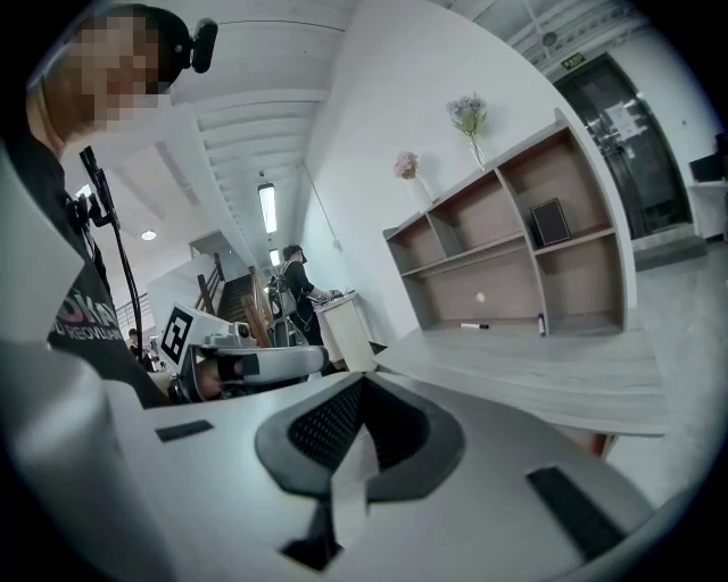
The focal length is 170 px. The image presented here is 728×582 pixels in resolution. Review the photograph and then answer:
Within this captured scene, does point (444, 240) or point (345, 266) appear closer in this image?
point (444, 240)

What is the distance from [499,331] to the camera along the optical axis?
53.4 cm

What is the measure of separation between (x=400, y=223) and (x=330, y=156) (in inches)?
40.75

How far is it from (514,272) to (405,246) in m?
0.548

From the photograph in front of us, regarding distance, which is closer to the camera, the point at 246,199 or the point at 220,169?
the point at 220,169

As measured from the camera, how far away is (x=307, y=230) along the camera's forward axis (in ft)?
8.572

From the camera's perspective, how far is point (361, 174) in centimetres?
108.8

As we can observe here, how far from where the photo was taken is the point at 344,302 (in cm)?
146.9

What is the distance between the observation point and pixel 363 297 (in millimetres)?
1770

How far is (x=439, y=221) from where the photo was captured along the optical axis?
634mm

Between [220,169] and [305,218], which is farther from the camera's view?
[305,218]

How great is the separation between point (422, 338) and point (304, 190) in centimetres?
238.3

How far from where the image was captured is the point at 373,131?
2.672ft

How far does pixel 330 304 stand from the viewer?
139.8cm

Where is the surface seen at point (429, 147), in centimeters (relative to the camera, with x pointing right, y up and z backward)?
(29.8, 63.9, -60.4)

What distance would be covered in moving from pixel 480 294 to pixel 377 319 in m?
1.133

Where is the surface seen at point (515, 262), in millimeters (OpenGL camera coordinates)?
(549, 104, -491)
